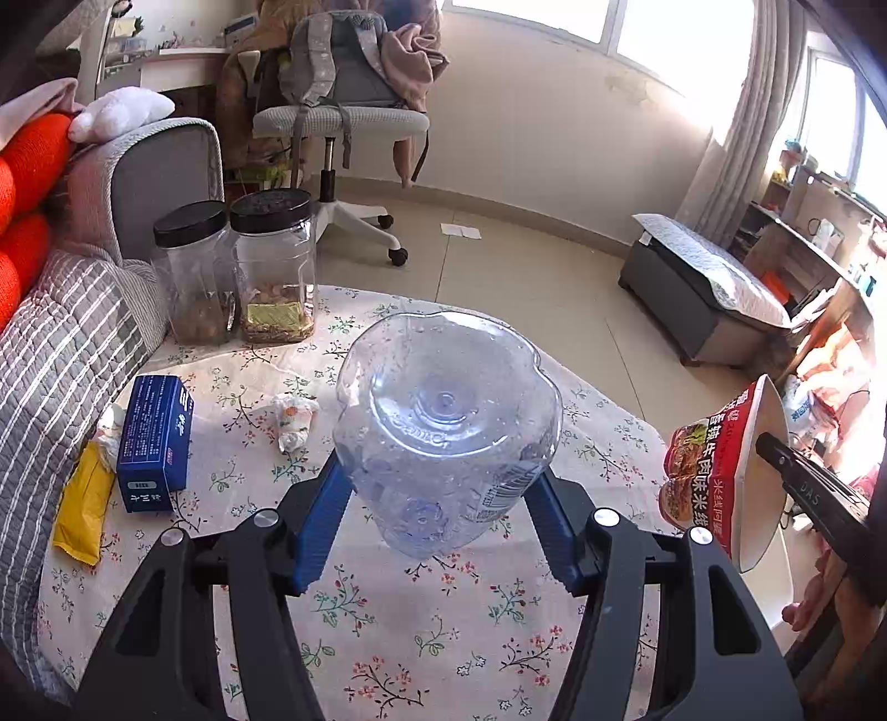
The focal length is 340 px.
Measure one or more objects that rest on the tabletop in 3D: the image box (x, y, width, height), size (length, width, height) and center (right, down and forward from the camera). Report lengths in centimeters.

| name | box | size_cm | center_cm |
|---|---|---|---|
| small white wrapper | [273, 393, 47, 61] | [5.0, 4.1, 2.6] | [-13.6, 5.7, 28.2] |

